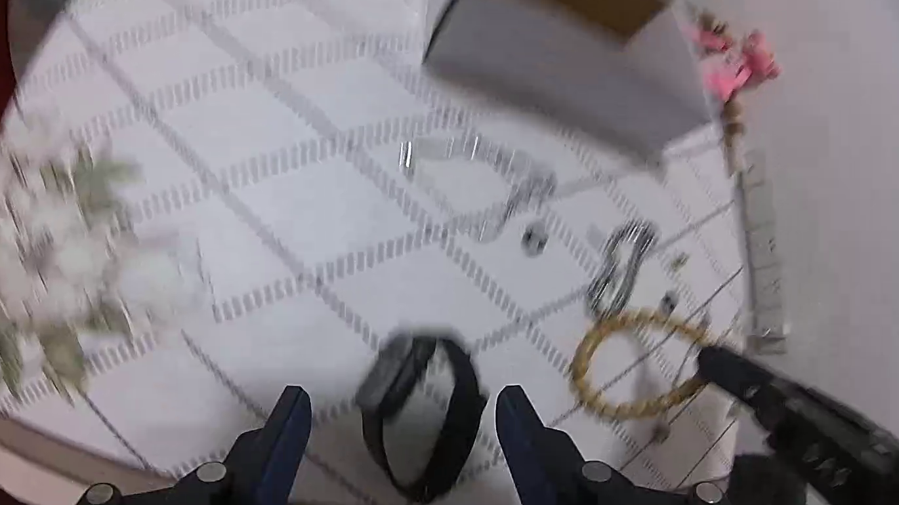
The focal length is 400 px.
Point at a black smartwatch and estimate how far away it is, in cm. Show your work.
Position in the image: (403, 359)
Opposite edges: (386, 474), (455, 340)
Size in pixels = √((455 - 386)² + (474 - 340)²) = 151 px
True size ≈ 7.0 cm
Depth = focal length × true size / size in pixels = 400 × 7.0 / 151 = 18.5 cm
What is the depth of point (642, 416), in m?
0.212
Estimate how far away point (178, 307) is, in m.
0.154
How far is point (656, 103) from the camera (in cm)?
18.9
